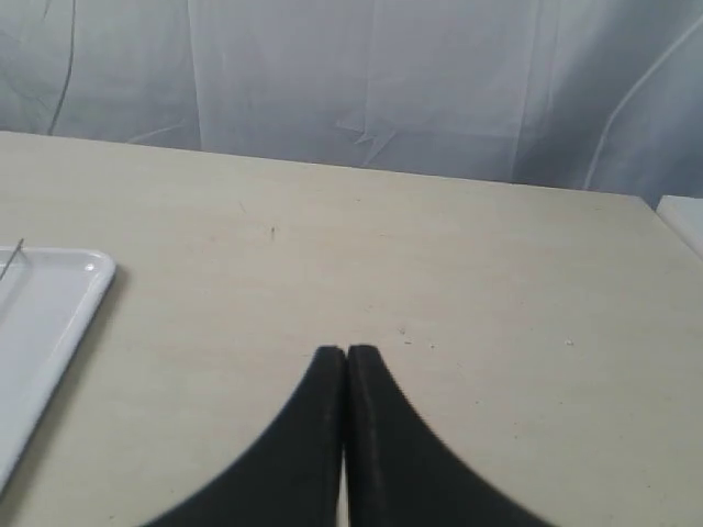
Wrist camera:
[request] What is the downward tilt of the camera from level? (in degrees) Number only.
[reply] 33
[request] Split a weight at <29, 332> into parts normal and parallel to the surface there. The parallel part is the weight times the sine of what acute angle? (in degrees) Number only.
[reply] 0
